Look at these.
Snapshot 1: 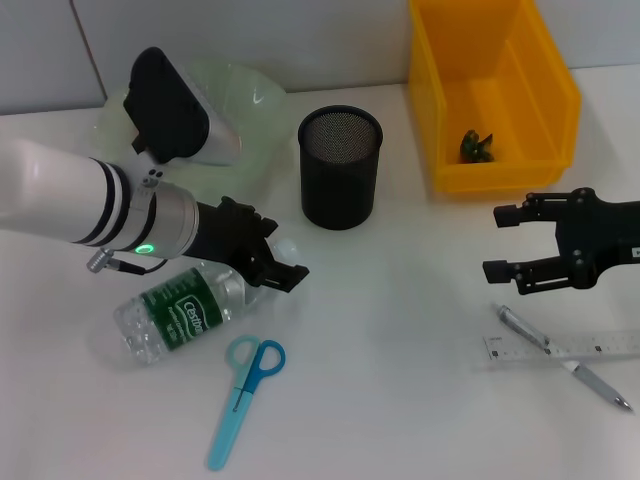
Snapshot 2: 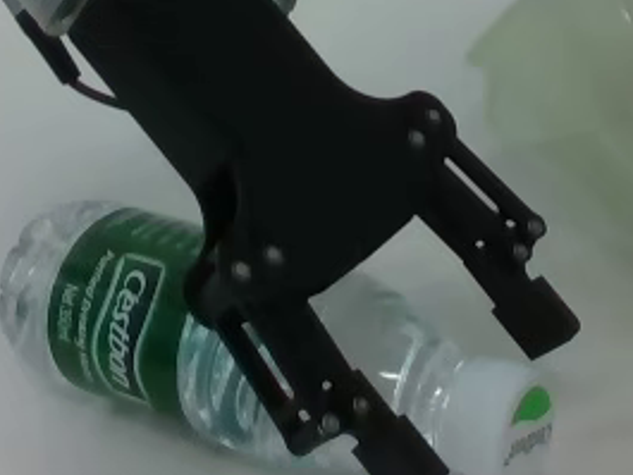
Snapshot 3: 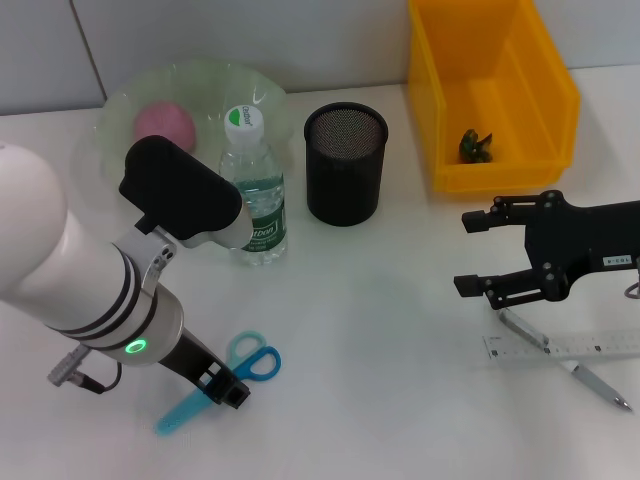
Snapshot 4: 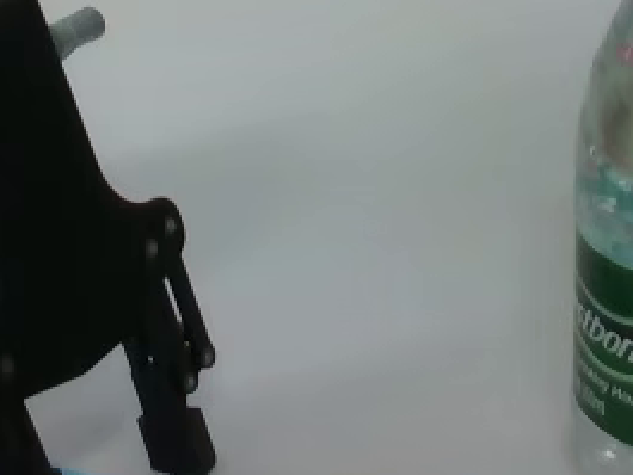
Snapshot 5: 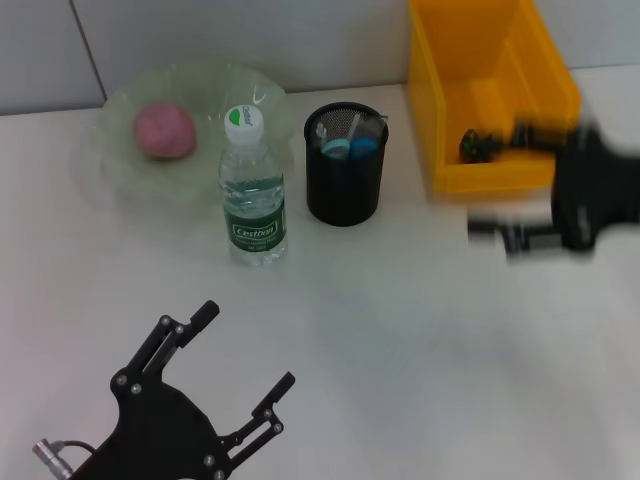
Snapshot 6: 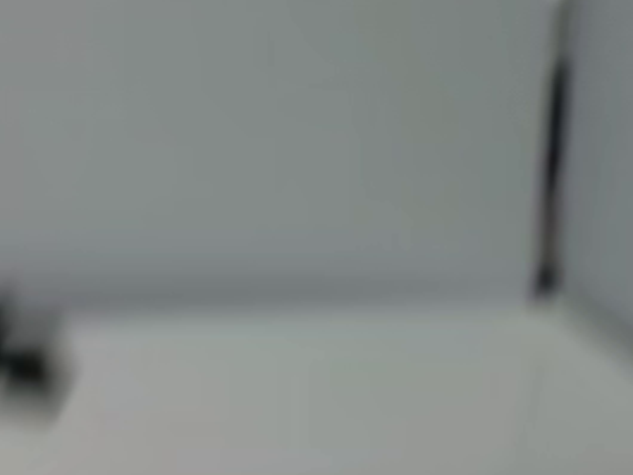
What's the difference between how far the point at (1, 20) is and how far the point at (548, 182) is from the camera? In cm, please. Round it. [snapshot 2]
Approximately 24 cm.
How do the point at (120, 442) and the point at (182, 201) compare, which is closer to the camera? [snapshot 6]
The point at (120, 442) is closest.
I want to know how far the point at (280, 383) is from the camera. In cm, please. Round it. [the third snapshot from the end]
46 cm or so.
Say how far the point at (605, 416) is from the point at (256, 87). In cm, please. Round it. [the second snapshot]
Around 16 cm, point to point.
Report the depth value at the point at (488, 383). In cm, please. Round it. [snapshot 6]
92 cm or so.
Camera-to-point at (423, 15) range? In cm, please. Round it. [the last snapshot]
It's 93 cm away.
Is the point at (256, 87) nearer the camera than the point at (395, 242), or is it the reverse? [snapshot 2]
Closer: the point at (256, 87)
